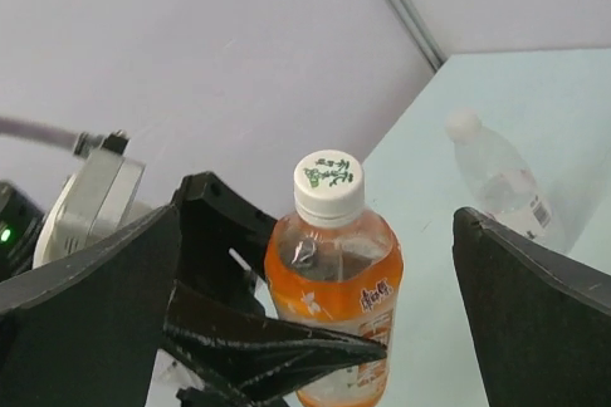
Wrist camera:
What is the projected distance from the fingertips to the white cap at column 328, row 179 along the approach direction?
a) 0.040 m b) 0.020 m
a
What is the distance that the fingertips are from the bottle at column 495, row 172?
a) 0.191 m b) 0.384 m
b
I need to line up with the white cap at column 328, row 179. How far sideways in m?
0.005 m right
